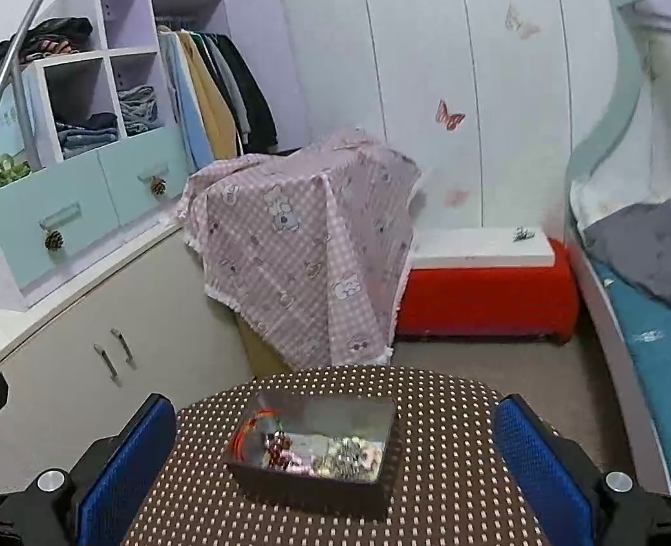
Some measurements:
depth of the spot at x=454, y=471
Use centimeters. Round it. Format: JSON
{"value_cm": 33}
what is distance of the spot at x=67, y=201 to the camera
Use centimeters. Round it. Format: JSON
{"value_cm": 83}
How far away from the viewer does the spot at x=241, y=325 sit in centimeters? Round it. Format: JSON
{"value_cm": 136}
